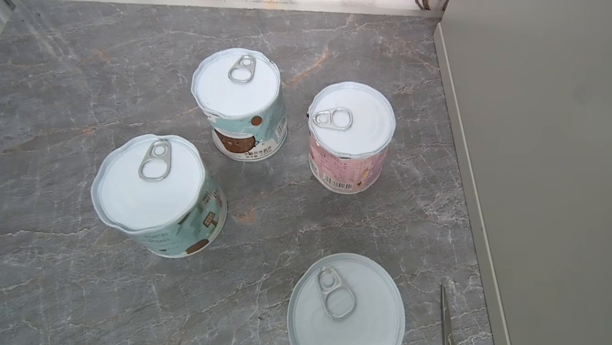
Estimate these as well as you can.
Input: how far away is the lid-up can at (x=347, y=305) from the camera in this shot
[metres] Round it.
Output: About 0.20 m
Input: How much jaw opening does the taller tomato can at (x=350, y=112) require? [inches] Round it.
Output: About 3 in
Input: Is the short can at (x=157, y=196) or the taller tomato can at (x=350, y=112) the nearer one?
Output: The short can
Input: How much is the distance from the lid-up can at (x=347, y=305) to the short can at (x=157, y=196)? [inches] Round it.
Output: About 6 in
